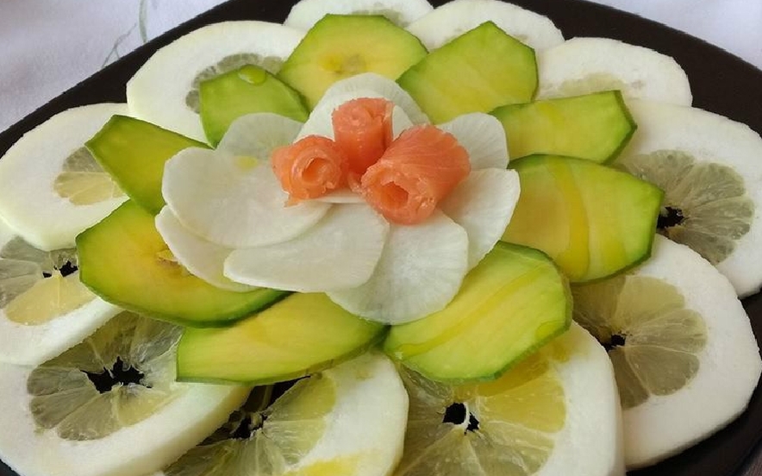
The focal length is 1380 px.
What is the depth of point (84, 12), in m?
0.73
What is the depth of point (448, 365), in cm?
42.5
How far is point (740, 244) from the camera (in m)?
0.48
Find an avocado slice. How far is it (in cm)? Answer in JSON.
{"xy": [156, 274], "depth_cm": 45.9}
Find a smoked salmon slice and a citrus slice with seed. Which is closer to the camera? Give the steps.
Smoked salmon slice: pixel (415, 174), depth ≈ 44.7 cm
Citrus slice with seed: pixel (202, 64), depth ≈ 56.2 cm
Depths: 44.7 < 56.2
Answer: smoked salmon slice
